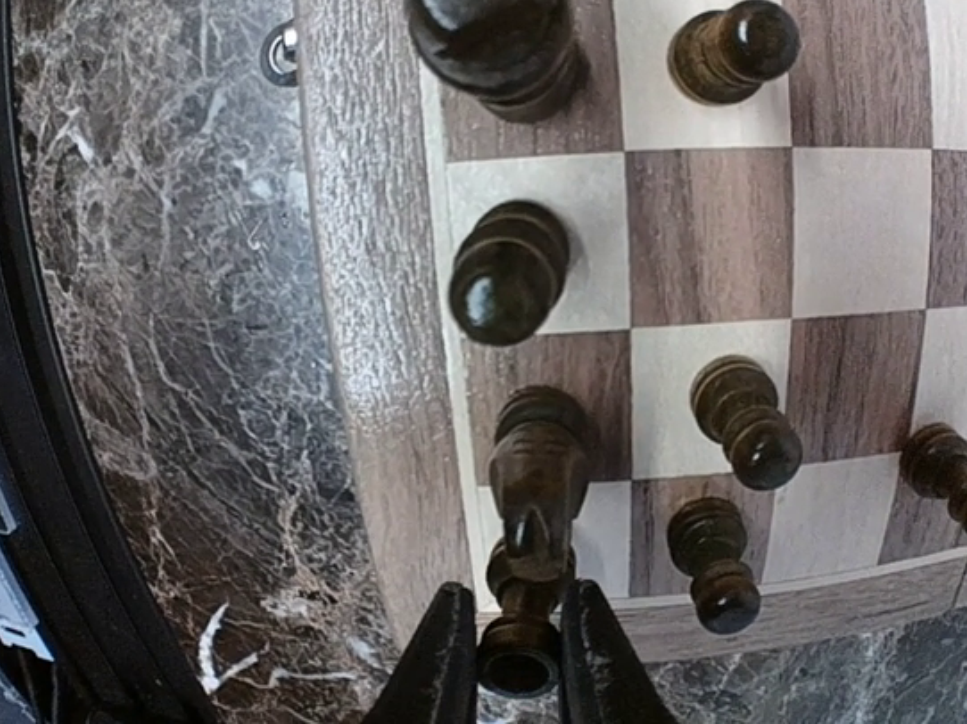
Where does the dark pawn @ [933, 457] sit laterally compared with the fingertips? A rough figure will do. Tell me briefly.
My estimate is 8 centimetres right.

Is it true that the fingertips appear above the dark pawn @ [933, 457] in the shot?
No.

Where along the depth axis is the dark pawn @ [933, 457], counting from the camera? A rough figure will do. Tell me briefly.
The dark pawn @ [933, 457] sits about 10 centimetres away.

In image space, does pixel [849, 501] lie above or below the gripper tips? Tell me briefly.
In the shot, pixel [849, 501] is above the gripper tips.

